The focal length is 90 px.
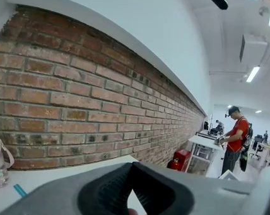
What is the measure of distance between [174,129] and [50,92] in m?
1.326

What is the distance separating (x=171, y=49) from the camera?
2.052 ft

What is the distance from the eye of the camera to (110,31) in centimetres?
36.2

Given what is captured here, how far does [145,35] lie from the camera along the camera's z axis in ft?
1.388

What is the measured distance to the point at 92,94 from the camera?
43.4 cm

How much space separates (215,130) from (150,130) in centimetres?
332.4

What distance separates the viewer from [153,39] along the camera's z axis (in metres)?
0.466

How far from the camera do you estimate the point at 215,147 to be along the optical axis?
115.6 centimetres

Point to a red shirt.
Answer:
[236, 138]

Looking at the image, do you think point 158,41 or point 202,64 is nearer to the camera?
point 158,41

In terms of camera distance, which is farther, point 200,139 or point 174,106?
point 200,139

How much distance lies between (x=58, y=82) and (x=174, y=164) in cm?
166.1

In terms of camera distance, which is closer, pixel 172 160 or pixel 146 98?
pixel 146 98

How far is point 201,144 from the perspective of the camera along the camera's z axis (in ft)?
4.276

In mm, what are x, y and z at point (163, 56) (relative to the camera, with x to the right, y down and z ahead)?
(180, -322, 559)

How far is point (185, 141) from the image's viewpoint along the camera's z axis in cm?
181.8

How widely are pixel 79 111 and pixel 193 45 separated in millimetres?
1480

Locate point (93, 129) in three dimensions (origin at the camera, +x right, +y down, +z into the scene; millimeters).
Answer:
(-213, 108, 449)
